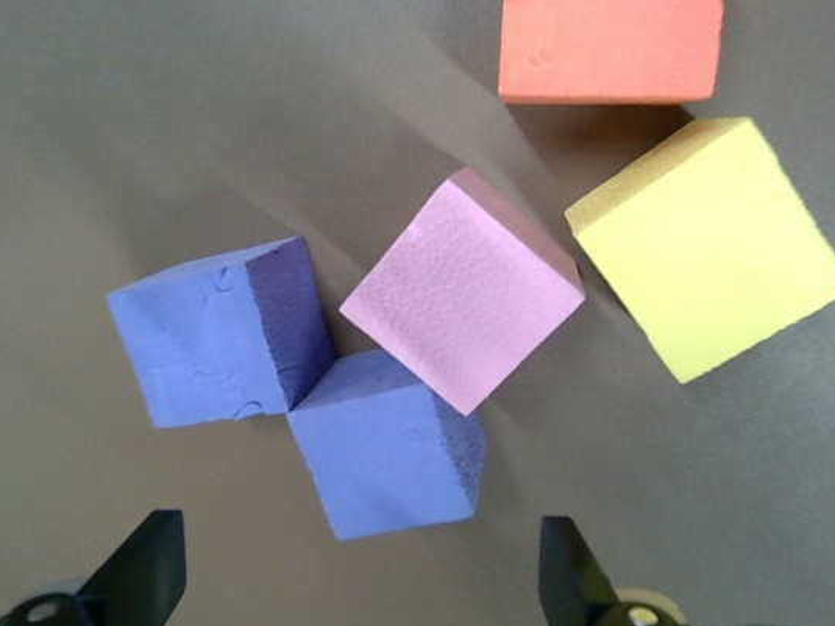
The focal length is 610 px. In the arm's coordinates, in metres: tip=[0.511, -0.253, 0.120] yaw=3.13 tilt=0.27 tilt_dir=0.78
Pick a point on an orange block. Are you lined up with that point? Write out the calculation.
Orange block: at (615, 14)
Spot straight below the gripper: (407, 434)
Gap right in the picture ≈ 0.063 m
Gap up in the picture ≈ 0.140 m
Picture right, in the arm's axes = (cos(yaw), sin(yaw)) = (cos(3.13), sin(3.13)) = (-1.000, 0.012)
Picture up, in the arm's axes = (-sin(yaw), cos(yaw)) = (-0.012, -1.000)
Move = gap right * picture right + gap up * picture up = 0.063 * (-1.000, 0.012) + 0.140 * (-0.012, -1.000) = (-0.065, -0.139) m
Target = tip + move = (0.511, -0.253) + (-0.065, -0.139) = (0.446, -0.392) m
Length of the move = sqrt((-0.065)^2 + (-0.139)^2) = 0.153 m
Lined up (within 0.02 m)? 0.153 >= 0.02, so no
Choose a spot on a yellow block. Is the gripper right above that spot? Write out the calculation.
Yellow block: at (709, 244)
Spot straight below the gripper: (407, 434)
Gap right in the picture ≈ 0.097 m
Gap up in the picture ≈ 0.073 m
Picture right, in the arm's axes = (cos(yaw), sin(yaw)) = (cos(3.13), sin(3.13)) = (-1.000, 0.012)
Picture up, in the arm's axes = (-sin(yaw), cos(yaw)) = (-0.012, -1.000)
Move = gap right * picture right + gap up * picture up = 0.097 * (-1.000, 0.012) + 0.073 * (-0.012, -1.000) = (-0.098, -0.072) m
Target = tip + move = (0.511, -0.253) + (-0.098, -0.072) = (0.413, -0.325) m
Length of the move = sqrt((-0.098)^2 + (-0.072)^2) = 0.122 m
Lined up (within 0.02 m)? 0.122 >= 0.02, so no
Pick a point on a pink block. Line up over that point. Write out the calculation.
Pink block: at (464, 289)
Spot straight below the gripper: (407, 434)
Gap right in the picture ≈ 0.021 m
Gap up in the picture ≈ 0.057 m
Picture right, in the arm's axes = (cos(yaw), sin(yaw)) = (cos(3.13), sin(3.13)) = (-1.000, 0.012)
Picture up, in the arm's axes = (-sin(yaw), cos(yaw)) = (-0.012, -1.000)
Move = gap right * picture right + gap up * picture up = 0.021 * (-1.000, 0.012) + 0.057 * (-0.012, -1.000) = (-0.022, -0.057) m
Target = tip + move = (0.511, -0.253) + (-0.022, -0.057) = (0.489, -0.310) m
Length of the move = sqrt((-0.022)^2 + (-0.057)^2) = 0.061 m
Already lined up (within 0.02 m)? 0.061 >= 0.02, so no
